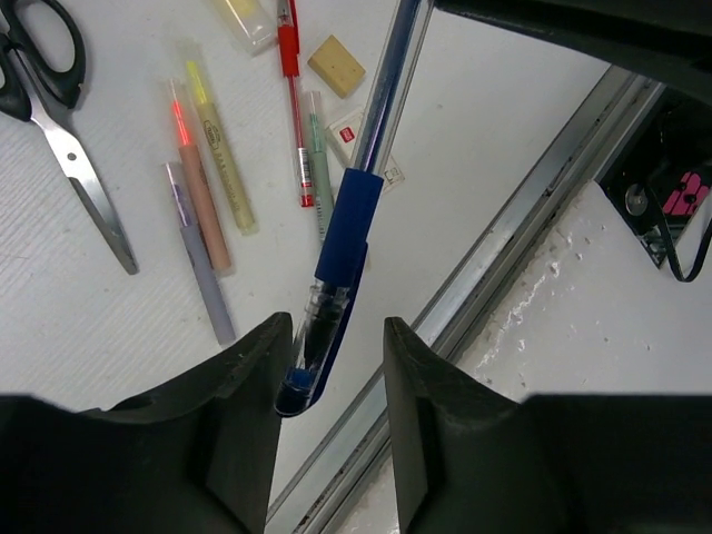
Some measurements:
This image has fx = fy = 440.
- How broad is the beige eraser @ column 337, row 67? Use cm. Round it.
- Best guess: 3 centimetres.
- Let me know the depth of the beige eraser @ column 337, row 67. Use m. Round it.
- 0.28 metres.
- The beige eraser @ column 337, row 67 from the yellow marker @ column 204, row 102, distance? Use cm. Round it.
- About 9 centimetres, straight-line.
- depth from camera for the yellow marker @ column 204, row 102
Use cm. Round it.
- The depth is 25 centimetres.
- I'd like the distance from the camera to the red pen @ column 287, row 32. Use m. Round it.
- 0.27 metres, roughly.
